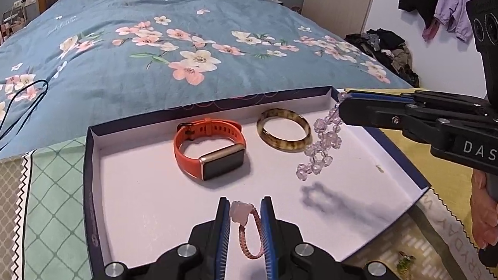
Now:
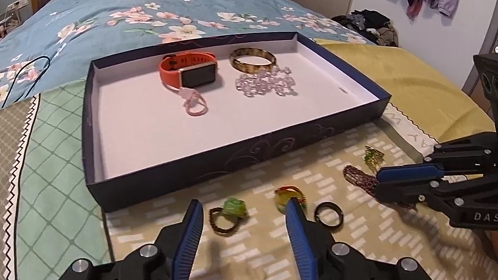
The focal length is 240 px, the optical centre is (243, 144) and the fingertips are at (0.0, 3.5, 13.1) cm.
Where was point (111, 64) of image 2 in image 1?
[114, 130]
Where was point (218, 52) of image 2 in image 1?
[244, 116]
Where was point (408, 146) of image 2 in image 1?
[436, 237]
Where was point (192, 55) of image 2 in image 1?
[212, 123]
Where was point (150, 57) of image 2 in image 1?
[161, 123]
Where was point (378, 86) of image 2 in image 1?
[419, 173]
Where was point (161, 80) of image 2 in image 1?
[177, 162]
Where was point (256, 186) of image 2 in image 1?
out of view
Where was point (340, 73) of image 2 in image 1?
[378, 147]
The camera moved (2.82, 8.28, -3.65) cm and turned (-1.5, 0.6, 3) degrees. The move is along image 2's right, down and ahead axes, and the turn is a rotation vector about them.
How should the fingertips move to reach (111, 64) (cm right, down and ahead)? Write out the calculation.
In image 1: (114, 130)
Lens distortion: too large to triangulate
Estimated depth: about 23.9 cm
Right of the camera: about -15.6 cm
Down from the camera: about -9.4 cm
From the fingertips = (right, down, depth) - fingertips = (-15.6, -9.4, 23.9) - (0.0, 3.5, 13.1) = (-15.6, -12.9, 10.8) cm
Between the fingers? no
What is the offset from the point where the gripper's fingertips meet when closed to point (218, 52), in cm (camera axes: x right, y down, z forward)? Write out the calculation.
In image 1: (244, 116)
Lens distortion: too large to triangulate
Estimated depth: about 29.7 cm
Right of the camera: about -3.3 cm
Down from the camera: about -12.1 cm
From the fingertips = (right, down, depth) - fingertips = (-3.3, -12.1, 29.7) - (0.0, 3.5, 13.1) = (-3.3, -15.6, 16.6) cm
Between the fingers? no
